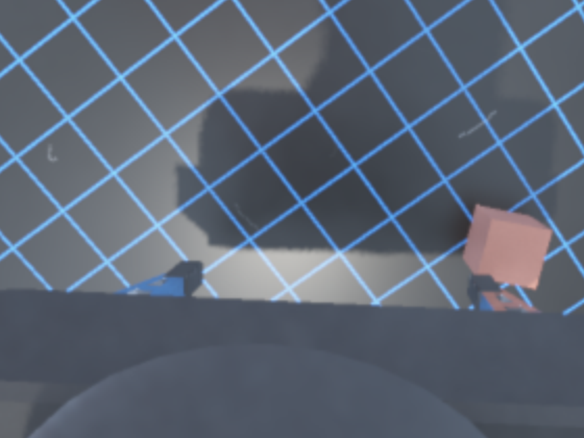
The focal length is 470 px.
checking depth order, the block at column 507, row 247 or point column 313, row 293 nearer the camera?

the block at column 507, row 247

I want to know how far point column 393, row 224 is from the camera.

about 17.9 cm

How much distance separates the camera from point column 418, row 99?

about 16.6 cm

